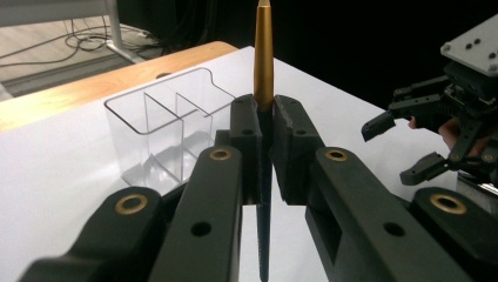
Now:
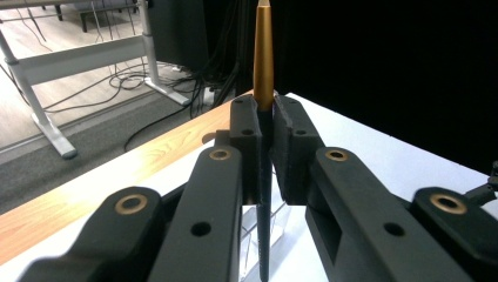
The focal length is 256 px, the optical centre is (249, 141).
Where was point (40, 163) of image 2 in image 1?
out of view
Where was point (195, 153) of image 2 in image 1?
[146, 85]
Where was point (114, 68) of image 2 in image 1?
[71, 27]
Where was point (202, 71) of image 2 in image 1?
[170, 38]
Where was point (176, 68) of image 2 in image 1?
[142, 34]
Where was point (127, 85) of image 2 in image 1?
[86, 46]
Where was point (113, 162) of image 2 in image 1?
[56, 88]
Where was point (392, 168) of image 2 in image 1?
[335, 112]
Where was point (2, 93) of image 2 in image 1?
out of view
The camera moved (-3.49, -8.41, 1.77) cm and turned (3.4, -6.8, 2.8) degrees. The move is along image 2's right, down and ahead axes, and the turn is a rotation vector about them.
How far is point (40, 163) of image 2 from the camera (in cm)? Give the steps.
Match in image 1: out of view, so can't triangulate
Depth by eye ≈ 127.5 cm
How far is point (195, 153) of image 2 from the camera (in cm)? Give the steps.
Match in image 1: (146, 85)
Lens distortion: small
Corrected for the turn = (146, 85) rotated by (-3.4, 6.8, -2.8) degrees = (179, 107)
Disparity in y = 107 - 153 = -46 px
Pixels from centre = 107 - 141 = -34 px
Depth = (focal length * move down - pixels from centre * move ahead) / disparity = (256 * (-8.41) - (-34) * 1.77) / (-46) = (-2152.96 - (-60.18)) / (-46) = -2092.78 / (-46) = 45.5 cm
